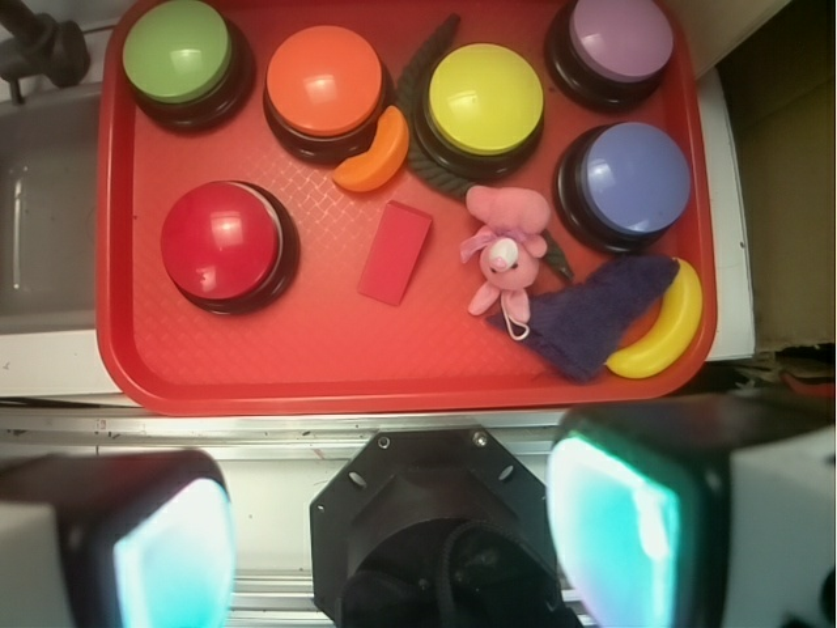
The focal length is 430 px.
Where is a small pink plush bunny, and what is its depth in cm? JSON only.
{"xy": [509, 250], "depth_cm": 25.0}
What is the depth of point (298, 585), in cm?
28.0
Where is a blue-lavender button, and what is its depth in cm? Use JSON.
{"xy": [634, 177], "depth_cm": 26.0}
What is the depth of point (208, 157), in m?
0.289
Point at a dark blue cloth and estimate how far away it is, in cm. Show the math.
Location: (595, 315)
Opposite edges: (544, 361), (629, 256)
Size in the image = sqrt((629 - 544)**2 + (361 - 256)**2) = 135 px
Actual size ~ 8.9 cm
Distance from the camera = focal length * actual size / size in the image = 430 * 8.9 / 135 = 28.3 cm
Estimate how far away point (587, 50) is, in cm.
26.3
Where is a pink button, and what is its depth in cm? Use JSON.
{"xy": [621, 39], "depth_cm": 26.2}
